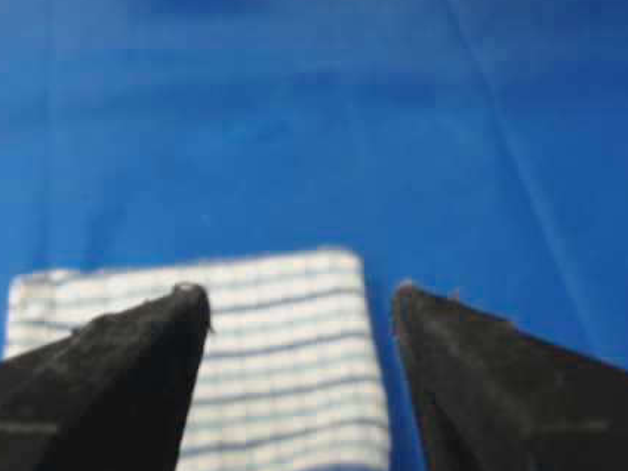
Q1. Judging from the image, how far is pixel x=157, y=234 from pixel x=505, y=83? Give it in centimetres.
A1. About 25.6 cm.

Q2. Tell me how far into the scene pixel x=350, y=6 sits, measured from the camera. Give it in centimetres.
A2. About 69.2 cm.

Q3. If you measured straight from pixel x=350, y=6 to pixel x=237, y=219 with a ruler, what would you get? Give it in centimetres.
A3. About 21.9 cm.

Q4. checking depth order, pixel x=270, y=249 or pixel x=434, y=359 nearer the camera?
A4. Pixel x=434, y=359.

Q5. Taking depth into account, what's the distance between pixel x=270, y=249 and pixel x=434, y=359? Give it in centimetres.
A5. About 40.9 cm.

